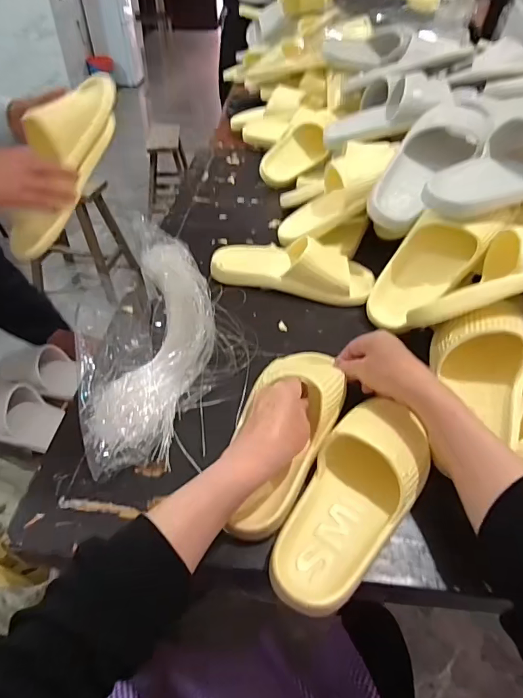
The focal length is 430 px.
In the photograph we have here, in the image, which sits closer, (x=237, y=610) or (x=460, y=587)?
(x=460, y=587)

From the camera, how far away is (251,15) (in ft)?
5.244

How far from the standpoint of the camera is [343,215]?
69.6 centimetres

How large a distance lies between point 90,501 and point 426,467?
34.6 cm

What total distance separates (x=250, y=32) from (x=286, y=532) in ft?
5.706

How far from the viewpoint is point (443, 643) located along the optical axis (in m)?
1.138

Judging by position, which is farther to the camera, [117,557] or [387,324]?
[387,324]

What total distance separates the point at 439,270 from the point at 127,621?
0.541 metres

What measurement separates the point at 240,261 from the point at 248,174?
0.396 m

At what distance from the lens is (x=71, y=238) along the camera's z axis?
2.369 meters

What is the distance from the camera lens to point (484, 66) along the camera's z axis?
0.832 metres

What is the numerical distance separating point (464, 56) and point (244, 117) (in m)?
0.550

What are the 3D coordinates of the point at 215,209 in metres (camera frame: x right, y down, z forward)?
(-0.095, -0.284, 0.871)

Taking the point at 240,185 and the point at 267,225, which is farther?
the point at 240,185

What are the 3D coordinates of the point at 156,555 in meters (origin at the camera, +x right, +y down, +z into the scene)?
(-0.088, 0.172, 0.354)

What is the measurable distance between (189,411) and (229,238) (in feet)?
1.357

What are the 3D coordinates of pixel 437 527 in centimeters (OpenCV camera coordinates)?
(17.2, 17.4, 41.5)

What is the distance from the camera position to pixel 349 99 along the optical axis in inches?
38.31

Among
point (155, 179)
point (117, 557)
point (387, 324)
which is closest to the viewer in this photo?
point (117, 557)

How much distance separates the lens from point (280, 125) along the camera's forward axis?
1.065 metres

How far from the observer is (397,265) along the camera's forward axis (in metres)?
0.621

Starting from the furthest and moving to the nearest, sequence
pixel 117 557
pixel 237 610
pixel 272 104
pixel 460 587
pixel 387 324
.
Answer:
pixel 272 104 → pixel 237 610 → pixel 387 324 → pixel 460 587 → pixel 117 557

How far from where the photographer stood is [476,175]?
58.0cm
